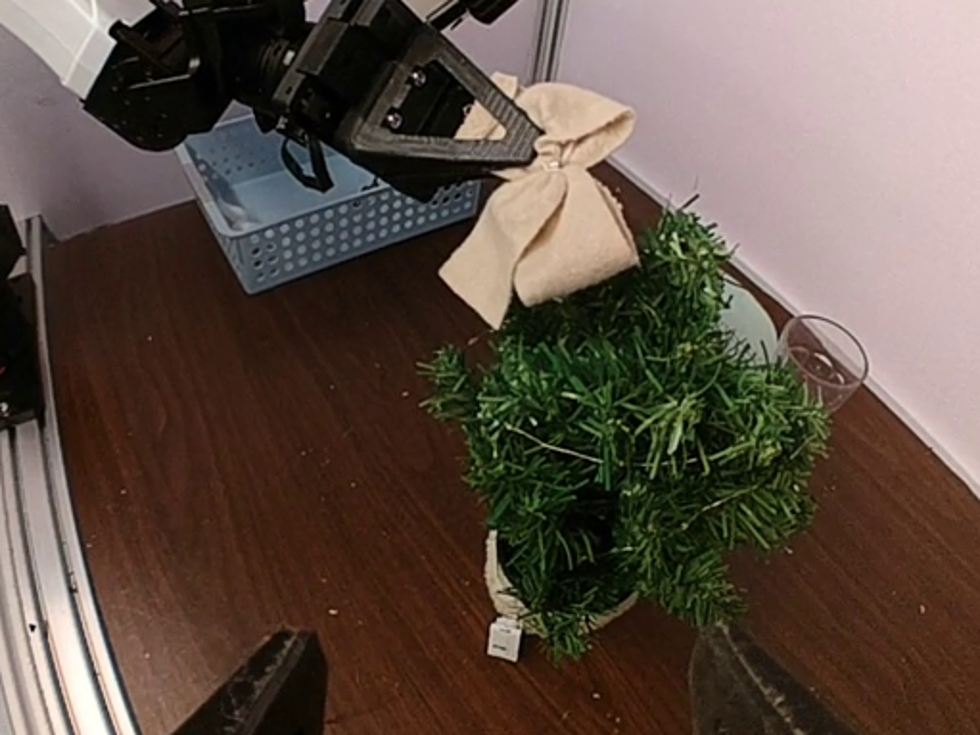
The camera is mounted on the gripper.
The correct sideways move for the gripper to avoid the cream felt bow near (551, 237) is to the left.
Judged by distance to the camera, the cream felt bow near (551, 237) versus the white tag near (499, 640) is closer.
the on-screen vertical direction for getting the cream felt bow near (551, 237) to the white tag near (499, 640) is down
